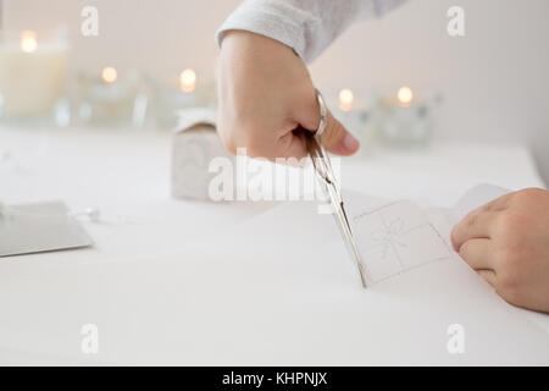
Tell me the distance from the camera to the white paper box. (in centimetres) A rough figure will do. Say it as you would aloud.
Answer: seventy-seven centimetres
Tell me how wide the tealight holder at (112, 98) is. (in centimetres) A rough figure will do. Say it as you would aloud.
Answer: seven centimetres
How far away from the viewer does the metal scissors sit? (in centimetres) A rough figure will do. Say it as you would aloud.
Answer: sixty-three centimetres
